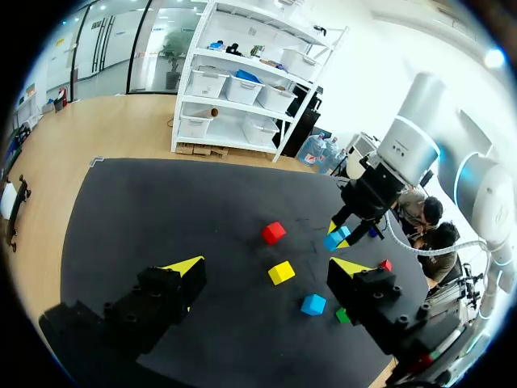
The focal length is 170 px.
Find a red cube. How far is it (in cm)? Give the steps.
Position in the image: (273, 232)
Endpoints: (265, 238), (281, 226)
Size in the image = sqrt((281 - 265)^2 + (238 - 226)^2) = 20 px
Actual size ≈ 4.0 cm
Distance from the camera = focal length * actual size / size in the image = 170 * 4.0 / 20 = 34.0 cm
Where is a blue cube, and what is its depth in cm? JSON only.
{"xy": [313, 306], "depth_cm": 24.0}
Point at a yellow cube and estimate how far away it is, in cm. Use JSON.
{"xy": [280, 272], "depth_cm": 26.6}
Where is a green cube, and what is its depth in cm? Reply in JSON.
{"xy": [342, 315], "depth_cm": 25.6}
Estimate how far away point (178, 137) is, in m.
1.35
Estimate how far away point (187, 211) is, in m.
0.30
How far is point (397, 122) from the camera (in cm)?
18.6
